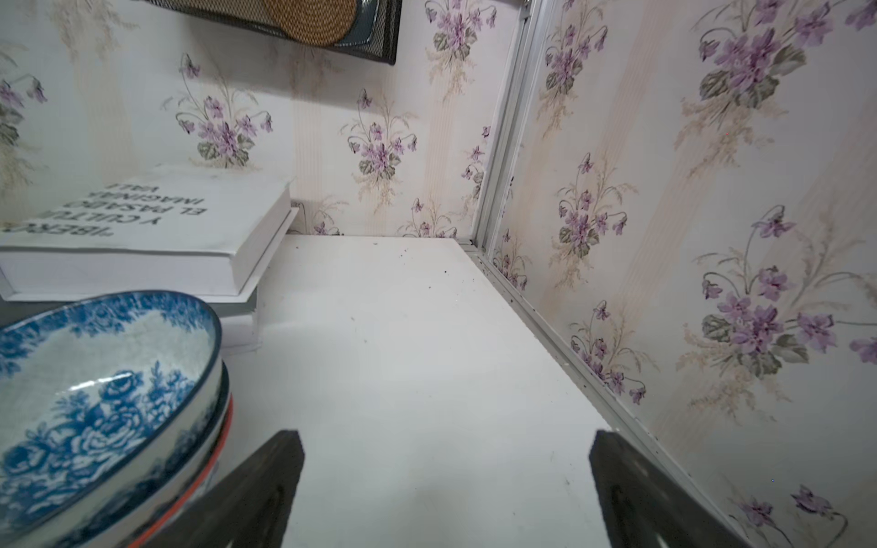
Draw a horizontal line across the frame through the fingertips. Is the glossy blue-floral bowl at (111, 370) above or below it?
Above
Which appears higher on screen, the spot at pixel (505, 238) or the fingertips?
The spot at pixel (505, 238)
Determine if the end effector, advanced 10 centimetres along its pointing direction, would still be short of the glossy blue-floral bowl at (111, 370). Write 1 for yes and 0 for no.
0
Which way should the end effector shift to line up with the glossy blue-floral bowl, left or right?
Left
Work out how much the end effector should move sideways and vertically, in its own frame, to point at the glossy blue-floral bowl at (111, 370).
Left 18.2 centimetres, down 3.2 centimetres
